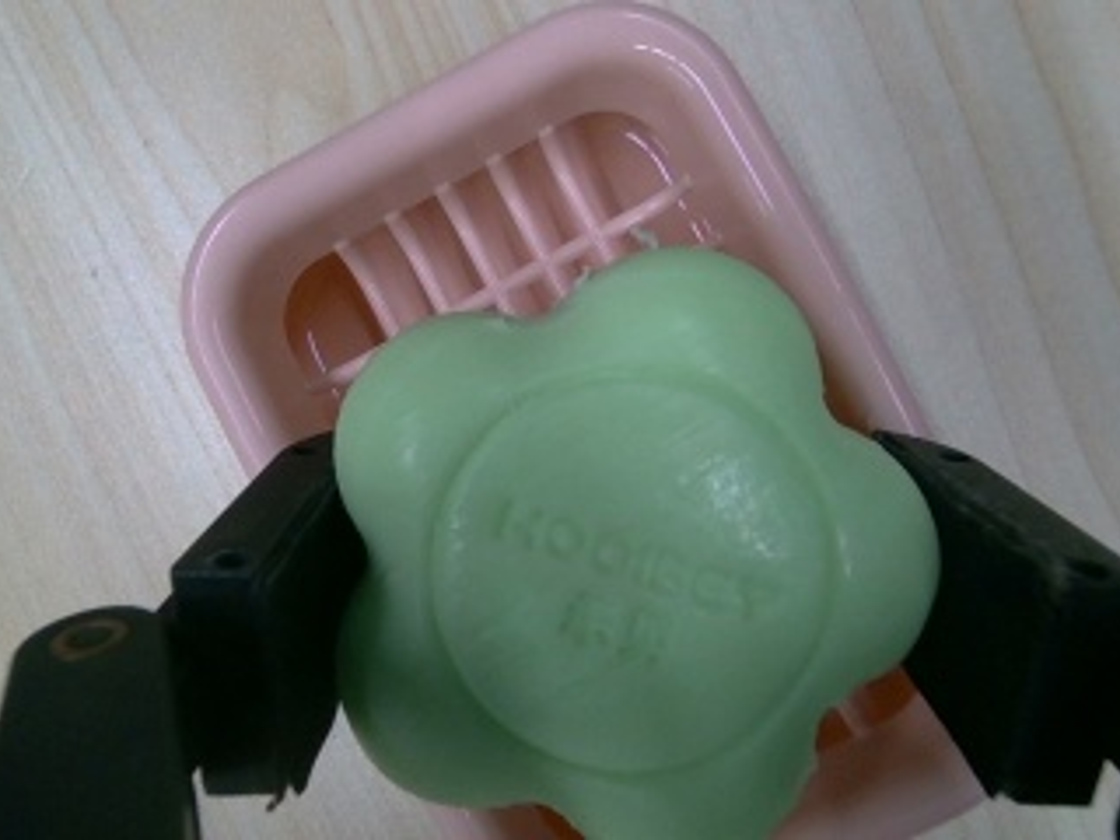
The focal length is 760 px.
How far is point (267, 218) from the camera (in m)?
0.105
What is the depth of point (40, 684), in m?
0.058
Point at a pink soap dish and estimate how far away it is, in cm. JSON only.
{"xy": [582, 152], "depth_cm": 11.8}
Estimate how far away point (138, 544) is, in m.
0.141
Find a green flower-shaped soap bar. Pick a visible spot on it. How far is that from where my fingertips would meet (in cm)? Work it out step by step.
Where the fingertips would meet: at (601, 463), depth ~ 11.2 cm
Green flower-shaped soap bar: at (649, 582), depth ~ 6.6 cm
Forward = object depth - fingertip depth = 6.6 - 11.2 = -4.6 cm
Right of the fingertips ~ 0.1 cm
Down from the fingertips ~ 0.8 cm
Distance = sqrt(forward**2 + right**2 + down**2) = sqrt((-4.6)**2 + 0.1**2 + 0.8**2) = 4.7 cm
